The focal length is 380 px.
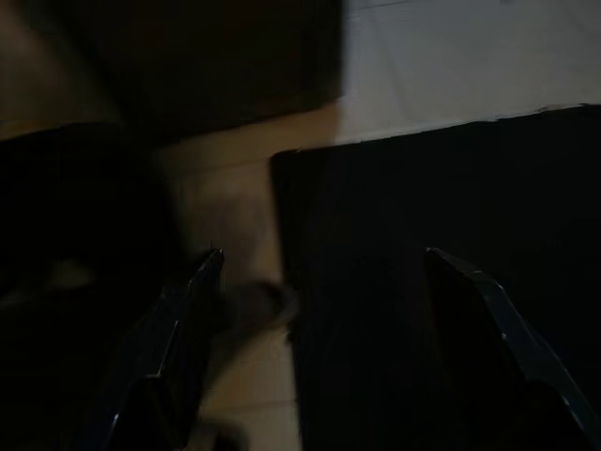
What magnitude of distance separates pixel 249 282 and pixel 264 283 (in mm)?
26

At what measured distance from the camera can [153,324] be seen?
0.076m

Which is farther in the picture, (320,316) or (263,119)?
(263,119)

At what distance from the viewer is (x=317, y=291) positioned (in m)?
0.633

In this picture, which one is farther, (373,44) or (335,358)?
(373,44)

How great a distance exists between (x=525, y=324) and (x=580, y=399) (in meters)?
0.015

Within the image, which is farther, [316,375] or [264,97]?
[264,97]

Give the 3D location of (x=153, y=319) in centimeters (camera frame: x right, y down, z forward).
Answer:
(-3.0, 1.9, 7.7)

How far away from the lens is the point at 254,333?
0.606m

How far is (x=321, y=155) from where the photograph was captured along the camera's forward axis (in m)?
0.822

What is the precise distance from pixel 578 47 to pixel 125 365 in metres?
1.178

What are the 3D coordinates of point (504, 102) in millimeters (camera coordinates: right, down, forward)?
(448, -270, 839)

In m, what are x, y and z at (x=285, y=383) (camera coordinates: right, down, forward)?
(-0.025, 0.237, 0.570)

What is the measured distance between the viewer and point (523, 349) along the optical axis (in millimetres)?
69

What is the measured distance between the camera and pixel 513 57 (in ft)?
2.958

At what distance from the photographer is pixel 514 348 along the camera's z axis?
69 mm

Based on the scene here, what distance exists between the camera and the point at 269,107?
0.872 metres

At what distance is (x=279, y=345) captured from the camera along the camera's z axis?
1.957 feet

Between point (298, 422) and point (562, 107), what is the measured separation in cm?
83.5

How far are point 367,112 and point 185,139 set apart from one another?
0.425m

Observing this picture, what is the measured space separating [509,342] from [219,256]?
0.077 meters
